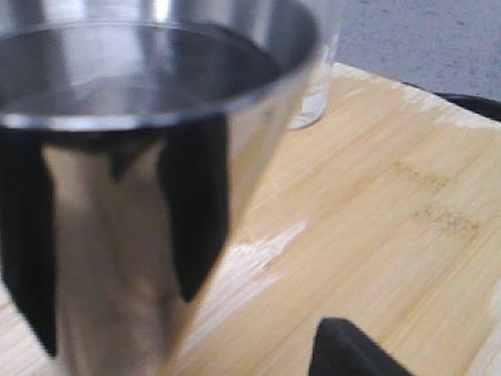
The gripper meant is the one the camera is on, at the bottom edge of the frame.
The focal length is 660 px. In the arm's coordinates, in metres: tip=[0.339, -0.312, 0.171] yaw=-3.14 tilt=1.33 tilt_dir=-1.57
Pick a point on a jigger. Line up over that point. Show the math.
Jigger: pixel (98, 102)
Where the gripper would land: (152, 359)
Error right in the image ~ -0.009 m
Error up in the image ~ -0.003 m
Image right, in the arm's axes = (cos(yaw), sin(yaw)) = (cos(-3.14), sin(-3.14)) = (-1.000, -0.002)
Image up, in the arm's axes = (-sin(yaw), cos(yaw)) = (0.002, -1.000)
Move = error right * image right + error up * image up = -0.009 * (-1.000, -0.002) + (-0.003) * (0.002, -1.000) = (0.009, 0.003) m
Target = tip + move = (0.339, -0.312) + (0.009, 0.003) = (0.348, -0.309) m
Distance to move = sqrt(0.009**2 + 0.003**2) = 0.009 m
Lined up already (within 0.02 m)? 0.009 < 0.02, so yes
